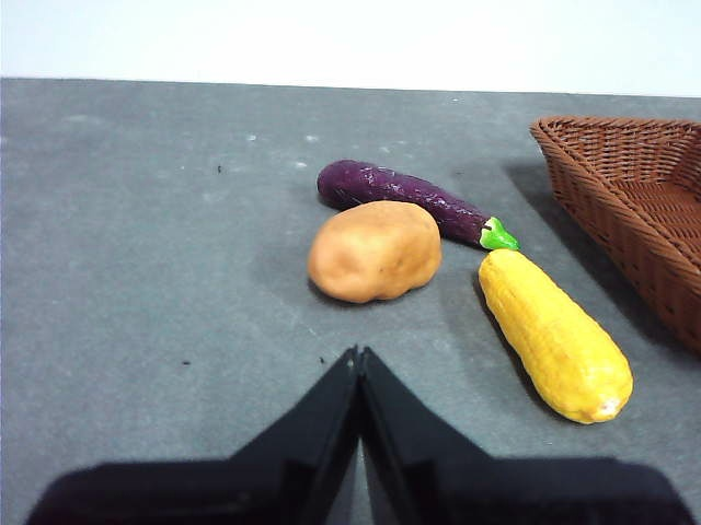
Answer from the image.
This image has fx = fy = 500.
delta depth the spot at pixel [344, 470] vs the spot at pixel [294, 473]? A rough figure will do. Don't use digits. Forty-four millimetres
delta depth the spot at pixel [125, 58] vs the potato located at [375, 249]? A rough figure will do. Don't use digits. Three hundred seventy millimetres
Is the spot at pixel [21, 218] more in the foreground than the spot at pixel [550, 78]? Yes
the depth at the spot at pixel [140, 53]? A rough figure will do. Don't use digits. Six hundred fifty-three millimetres
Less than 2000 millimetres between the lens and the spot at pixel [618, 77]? Yes
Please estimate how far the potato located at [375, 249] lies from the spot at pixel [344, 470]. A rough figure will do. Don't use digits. One hundred eighty-six millimetres
